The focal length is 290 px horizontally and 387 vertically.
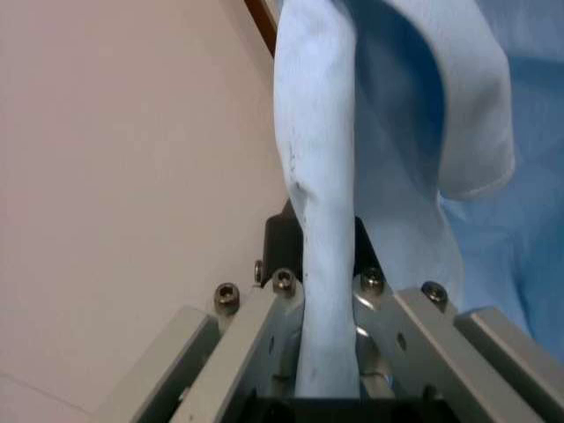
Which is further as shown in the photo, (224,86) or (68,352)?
(224,86)

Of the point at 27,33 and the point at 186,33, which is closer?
the point at 27,33

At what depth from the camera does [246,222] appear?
65.3cm

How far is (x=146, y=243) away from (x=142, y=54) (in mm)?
274

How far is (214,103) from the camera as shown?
651mm

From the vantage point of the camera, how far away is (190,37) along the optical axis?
63.3cm

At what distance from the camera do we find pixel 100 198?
0.44m

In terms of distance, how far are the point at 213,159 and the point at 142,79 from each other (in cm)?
17.4

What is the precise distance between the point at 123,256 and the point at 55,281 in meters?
0.09

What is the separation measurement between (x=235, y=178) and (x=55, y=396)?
0.42 m

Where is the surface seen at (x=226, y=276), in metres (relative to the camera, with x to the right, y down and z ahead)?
(-0.108, 0.095, 0.581)

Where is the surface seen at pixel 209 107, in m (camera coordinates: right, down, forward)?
(-0.157, -0.179, 0.637)

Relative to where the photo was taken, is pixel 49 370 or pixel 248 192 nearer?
pixel 49 370

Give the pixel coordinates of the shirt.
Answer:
[317,176]

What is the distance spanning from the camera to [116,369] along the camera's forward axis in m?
0.41

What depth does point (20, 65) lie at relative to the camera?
0.39 metres

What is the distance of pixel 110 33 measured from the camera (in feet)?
1.64

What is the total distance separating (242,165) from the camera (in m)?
0.68
